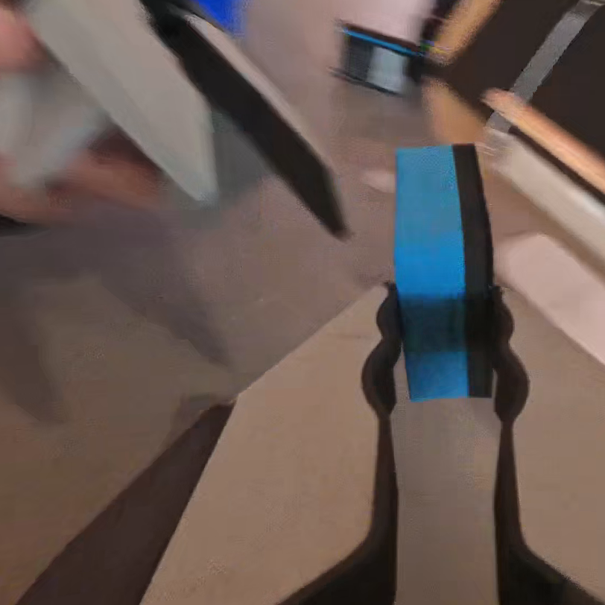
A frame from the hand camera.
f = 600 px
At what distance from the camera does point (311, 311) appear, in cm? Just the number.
29.4

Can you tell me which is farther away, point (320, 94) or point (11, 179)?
point (320, 94)

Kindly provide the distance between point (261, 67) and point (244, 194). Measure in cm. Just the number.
16.9

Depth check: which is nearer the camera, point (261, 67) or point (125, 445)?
point (125, 445)

